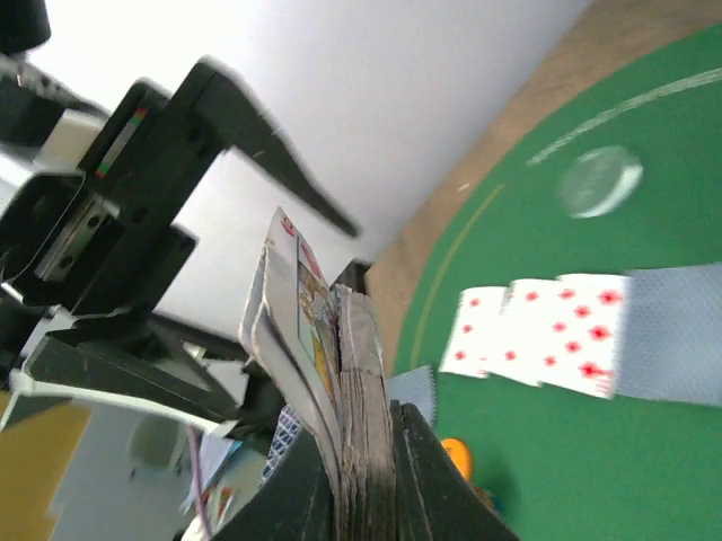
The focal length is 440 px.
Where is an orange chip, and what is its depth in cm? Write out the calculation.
Pixel: (463, 453)
Edge pixels: (449, 438), (471, 471)
Apparent span = sqrt((471 - 449)^2 + (471 - 438)^2) = 40 px
Physical span ≈ 3.3 cm
Distance from the camera = focal length * physical span / apparent span = 440 * 3.3 / 40 = 36.3 cm
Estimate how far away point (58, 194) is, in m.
0.163
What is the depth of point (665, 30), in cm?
36.6
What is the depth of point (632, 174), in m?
0.327
